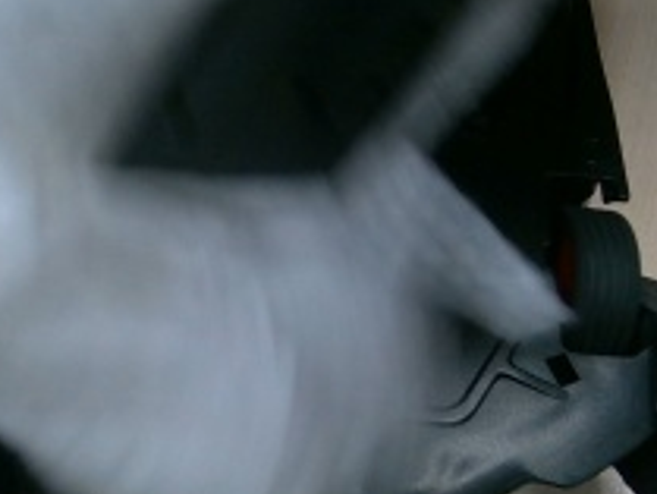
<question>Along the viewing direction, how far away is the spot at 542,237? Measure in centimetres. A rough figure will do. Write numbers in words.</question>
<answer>eight centimetres</answer>
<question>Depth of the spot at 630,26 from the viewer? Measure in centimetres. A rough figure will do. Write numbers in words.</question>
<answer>sixteen centimetres</answer>
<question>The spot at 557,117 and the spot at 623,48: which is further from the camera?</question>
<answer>the spot at 623,48</answer>
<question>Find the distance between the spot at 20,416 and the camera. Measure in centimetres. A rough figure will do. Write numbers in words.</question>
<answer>six centimetres</answer>
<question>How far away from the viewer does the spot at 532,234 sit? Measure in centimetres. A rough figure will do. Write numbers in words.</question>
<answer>eight centimetres</answer>
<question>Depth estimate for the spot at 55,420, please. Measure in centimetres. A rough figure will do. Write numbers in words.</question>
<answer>six centimetres</answer>
